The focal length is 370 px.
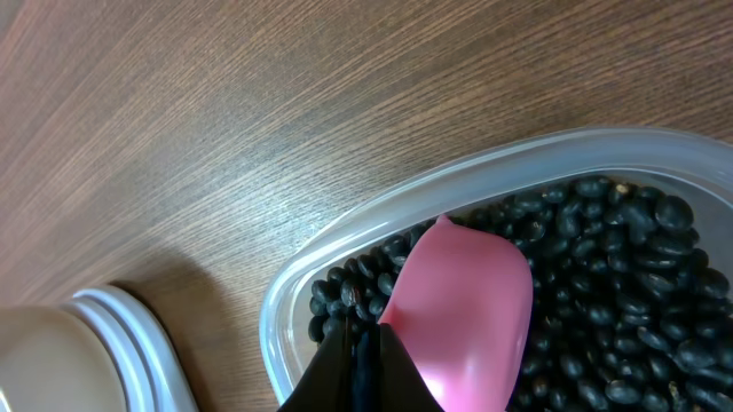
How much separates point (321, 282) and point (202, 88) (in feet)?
0.537

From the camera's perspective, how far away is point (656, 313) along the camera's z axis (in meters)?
0.116

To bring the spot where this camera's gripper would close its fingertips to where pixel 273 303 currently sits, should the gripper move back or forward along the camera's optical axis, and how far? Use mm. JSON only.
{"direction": "forward", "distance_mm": 43}

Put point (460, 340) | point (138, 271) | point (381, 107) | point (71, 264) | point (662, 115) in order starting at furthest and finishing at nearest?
point (71, 264) → point (138, 271) → point (381, 107) → point (662, 115) → point (460, 340)

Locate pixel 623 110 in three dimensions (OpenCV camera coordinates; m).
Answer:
(0.099, -0.036, 0.139)

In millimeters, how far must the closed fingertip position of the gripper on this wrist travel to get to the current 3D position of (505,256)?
58

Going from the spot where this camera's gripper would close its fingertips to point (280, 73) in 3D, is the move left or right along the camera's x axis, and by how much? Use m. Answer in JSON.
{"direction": "left", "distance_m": 0.046}

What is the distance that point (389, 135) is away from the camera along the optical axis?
0.603ft

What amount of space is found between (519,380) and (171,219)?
0.809 feet

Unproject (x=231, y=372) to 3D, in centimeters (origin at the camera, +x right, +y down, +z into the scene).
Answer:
(-9.5, 12.1, 26.7)

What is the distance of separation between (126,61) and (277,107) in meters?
0.143

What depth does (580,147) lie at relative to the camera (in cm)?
8.9

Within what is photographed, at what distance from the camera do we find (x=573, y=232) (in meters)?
0.124

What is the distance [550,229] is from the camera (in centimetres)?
13.0

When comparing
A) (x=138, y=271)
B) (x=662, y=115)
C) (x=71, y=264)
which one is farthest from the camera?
(x=71, y=264)

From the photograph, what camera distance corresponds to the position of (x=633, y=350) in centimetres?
11.9

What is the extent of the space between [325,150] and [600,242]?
134 millimetres

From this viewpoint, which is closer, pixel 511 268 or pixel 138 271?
pixel 511 268

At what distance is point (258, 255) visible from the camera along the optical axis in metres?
0.237

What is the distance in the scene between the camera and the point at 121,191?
295 mm

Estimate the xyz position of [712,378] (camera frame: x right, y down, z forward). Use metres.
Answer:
(0.102, 0.050, 0.107)

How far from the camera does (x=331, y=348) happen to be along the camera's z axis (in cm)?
7.7

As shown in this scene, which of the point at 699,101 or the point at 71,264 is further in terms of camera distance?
the point at 71,264

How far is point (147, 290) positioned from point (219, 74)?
0.187 m

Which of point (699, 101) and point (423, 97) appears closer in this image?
point (699, 101)

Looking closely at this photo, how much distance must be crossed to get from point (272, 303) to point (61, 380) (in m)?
0.193

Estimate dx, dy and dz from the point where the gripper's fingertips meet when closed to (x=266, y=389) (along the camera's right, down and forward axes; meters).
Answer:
(-0.066, 0.092, 0.159)
